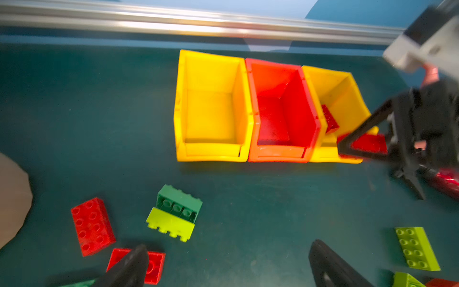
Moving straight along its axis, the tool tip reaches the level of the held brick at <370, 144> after 11.8 cm.
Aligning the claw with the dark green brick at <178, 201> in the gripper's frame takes 6.7 cm to the left and 7.4 cm down.
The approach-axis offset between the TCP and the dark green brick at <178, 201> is 11.6 cm.
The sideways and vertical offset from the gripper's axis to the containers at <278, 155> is 9.2 cm to the right and 4.3 cm down.
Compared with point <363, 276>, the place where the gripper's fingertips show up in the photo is higher.
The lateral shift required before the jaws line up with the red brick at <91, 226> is 18.1 cm to the left.
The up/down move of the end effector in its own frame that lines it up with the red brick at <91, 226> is 9.3 cm down.
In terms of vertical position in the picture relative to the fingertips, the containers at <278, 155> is further up.
